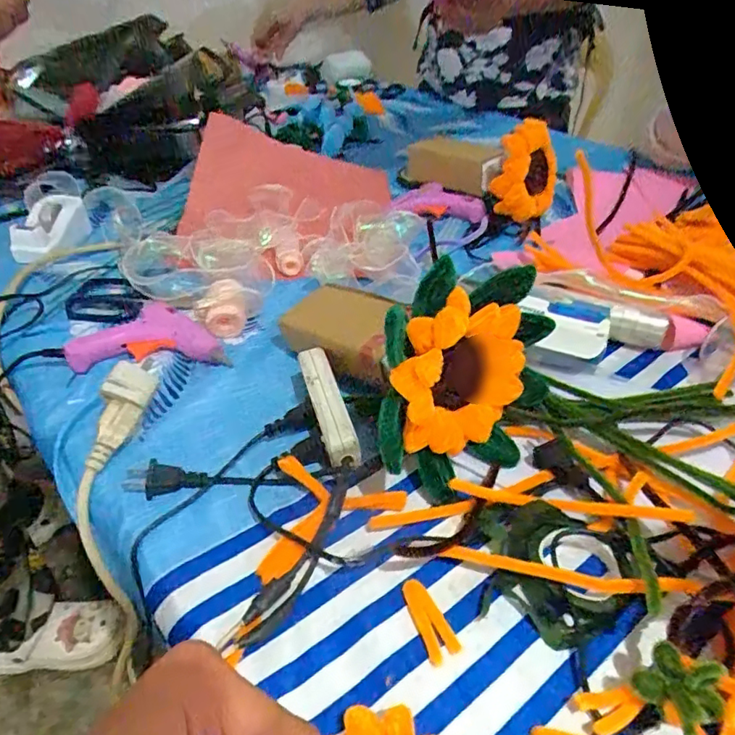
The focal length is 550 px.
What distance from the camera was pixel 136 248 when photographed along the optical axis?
0.593 m

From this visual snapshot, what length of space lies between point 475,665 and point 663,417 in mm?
253

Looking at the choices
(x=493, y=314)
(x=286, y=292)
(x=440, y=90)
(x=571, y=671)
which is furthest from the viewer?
(x=440, y=90)

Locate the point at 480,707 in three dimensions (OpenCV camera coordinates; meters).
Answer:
(0.059, 0.178, 0.289)

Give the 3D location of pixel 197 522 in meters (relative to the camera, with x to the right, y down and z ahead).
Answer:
(-0.115, 0.105, 0.373)

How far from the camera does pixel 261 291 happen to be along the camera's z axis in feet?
1.794

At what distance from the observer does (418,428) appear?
1.221ft

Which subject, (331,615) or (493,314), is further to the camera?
(493,314)

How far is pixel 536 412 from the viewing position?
43.3 cm

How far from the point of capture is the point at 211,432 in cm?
43.3

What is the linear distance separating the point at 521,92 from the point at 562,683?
105.9 cm

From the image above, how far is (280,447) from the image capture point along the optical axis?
41.2 centimetres

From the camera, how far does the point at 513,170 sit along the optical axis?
684mm

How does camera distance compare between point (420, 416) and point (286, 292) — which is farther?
point (286, 292)

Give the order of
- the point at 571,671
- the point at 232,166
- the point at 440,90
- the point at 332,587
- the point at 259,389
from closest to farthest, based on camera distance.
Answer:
the point at 571,671 → the point at 332,587 → the point at 259,389 → the point at 232,166 → the point at 440,90

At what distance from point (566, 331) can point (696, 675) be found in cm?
25.3

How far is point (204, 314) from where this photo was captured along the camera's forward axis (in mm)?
525

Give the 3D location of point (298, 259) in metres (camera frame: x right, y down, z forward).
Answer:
(-0.079, -0.124, 0.629)

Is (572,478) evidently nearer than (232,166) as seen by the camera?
Yes

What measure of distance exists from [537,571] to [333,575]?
4.87 inches

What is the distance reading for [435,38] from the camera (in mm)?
1051

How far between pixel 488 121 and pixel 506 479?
92.1 centimetres

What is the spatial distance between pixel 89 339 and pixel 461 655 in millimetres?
397
